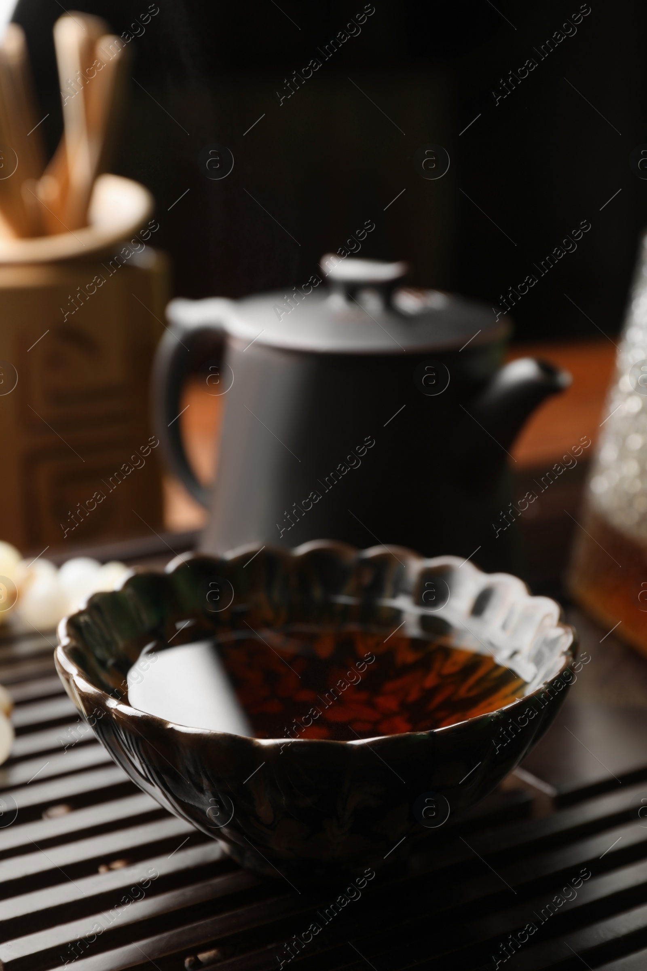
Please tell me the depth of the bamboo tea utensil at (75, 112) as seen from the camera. Approximately 57.2cm.
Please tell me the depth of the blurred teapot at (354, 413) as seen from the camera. Approximately 41.1cm.
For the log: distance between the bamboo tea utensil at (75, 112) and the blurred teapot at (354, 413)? I'd say 22.8cm.
